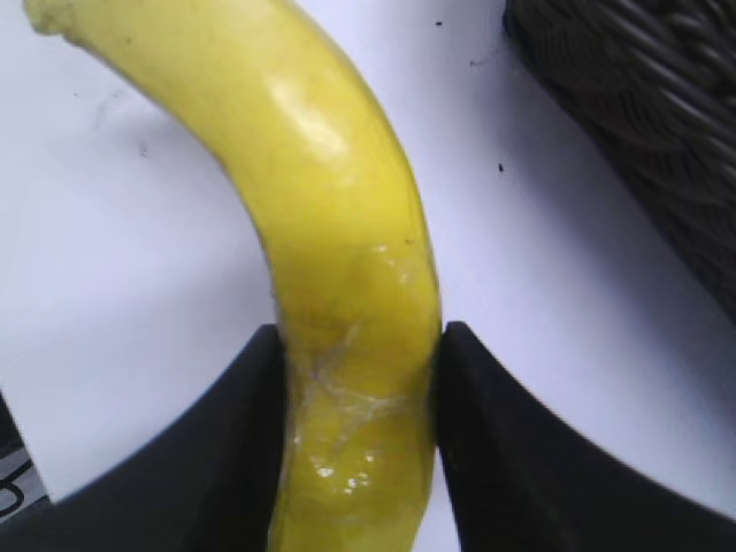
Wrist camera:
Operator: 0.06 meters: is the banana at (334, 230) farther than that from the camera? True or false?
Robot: true
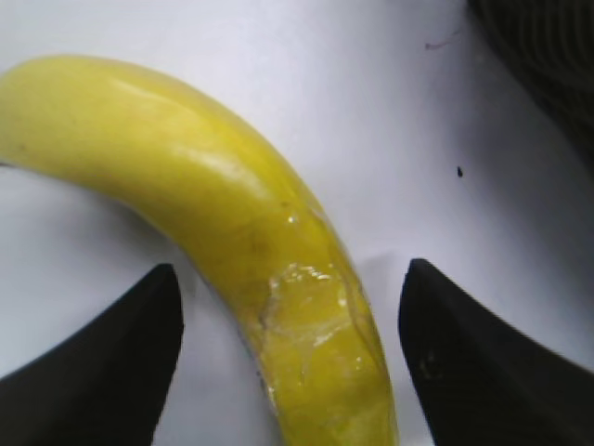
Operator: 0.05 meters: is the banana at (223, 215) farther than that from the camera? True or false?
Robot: true
